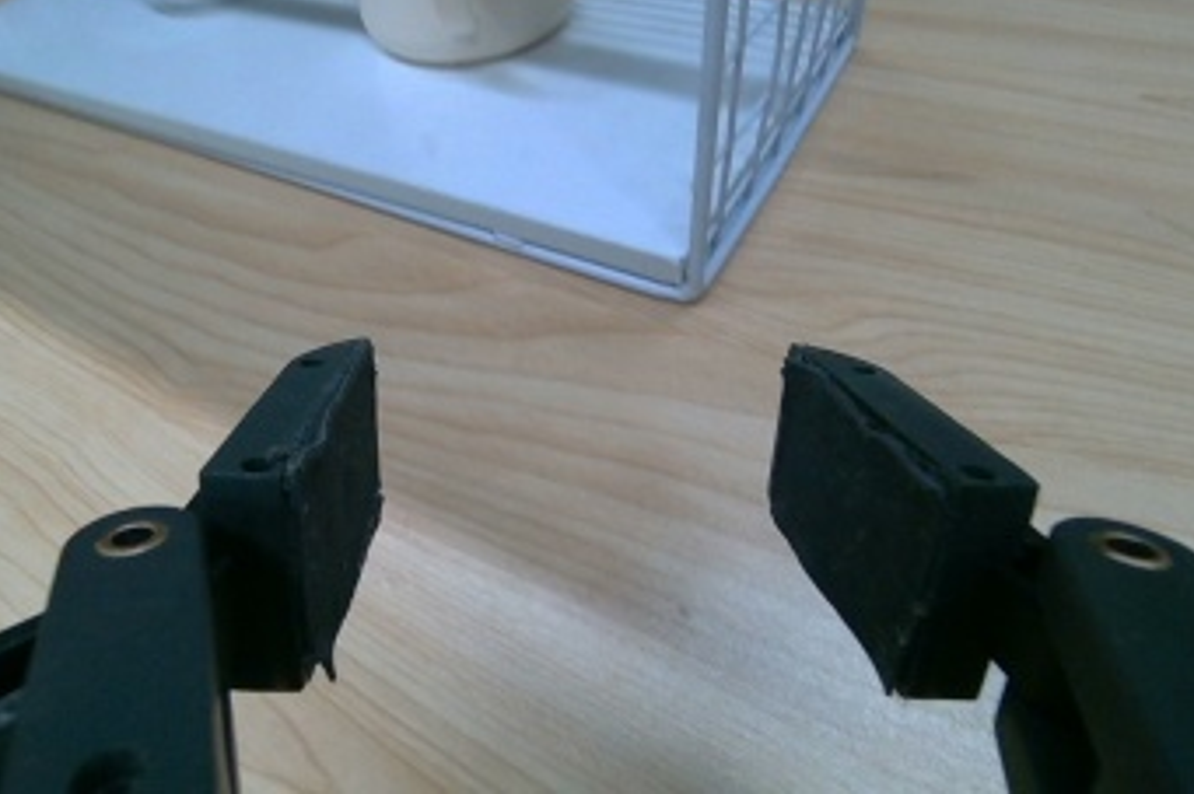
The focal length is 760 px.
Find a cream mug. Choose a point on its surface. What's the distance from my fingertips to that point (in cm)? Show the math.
Where the fingertips would meet: at (573, 418), depth ≈ 11.2 cm
Cream mug: at (456, 8), depth ≈ 25.9 cm
Forward = object depth - fingertip depth = 25.9 - 11.2 = 14.7 cm
Right of the fingertips ≈ -2.8 cm
Down from the fingertips ≈ -13.1 cm
Distance = sqrt(forward^2 + right^2 + down^2) = sqrt(14.7^2 + (-2.8)^2 + (-13.1)^2) = 19.9 cm
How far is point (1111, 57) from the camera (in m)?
0.262
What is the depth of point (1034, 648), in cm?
6.8
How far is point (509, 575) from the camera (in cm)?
16.5
